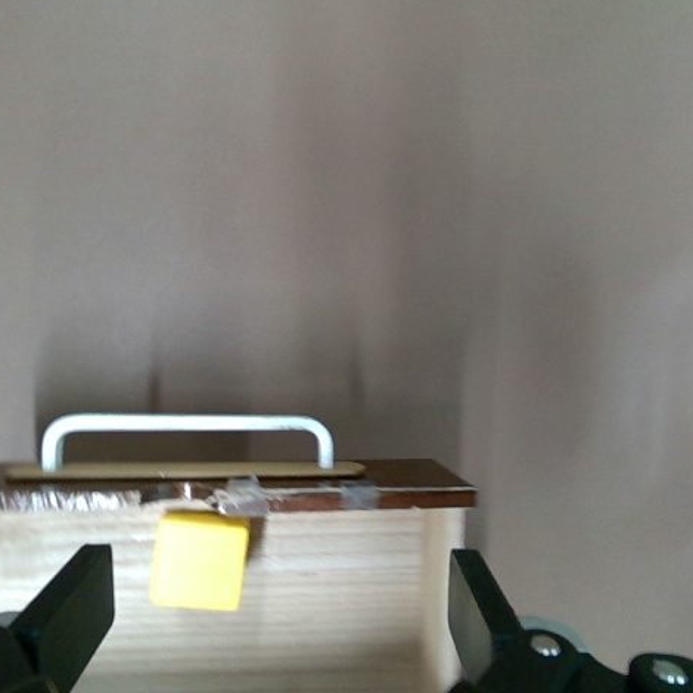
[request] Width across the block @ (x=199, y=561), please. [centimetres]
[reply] 5.3 centimetres
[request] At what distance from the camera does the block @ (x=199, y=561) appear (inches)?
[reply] 12.6 inches
